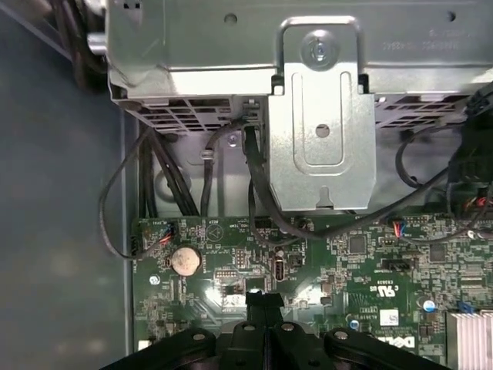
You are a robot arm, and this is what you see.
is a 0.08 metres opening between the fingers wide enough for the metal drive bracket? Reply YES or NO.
YES.

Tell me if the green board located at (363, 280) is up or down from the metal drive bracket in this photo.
down

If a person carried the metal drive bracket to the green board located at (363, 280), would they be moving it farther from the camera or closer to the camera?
farther

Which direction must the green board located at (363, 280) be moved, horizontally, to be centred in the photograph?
left

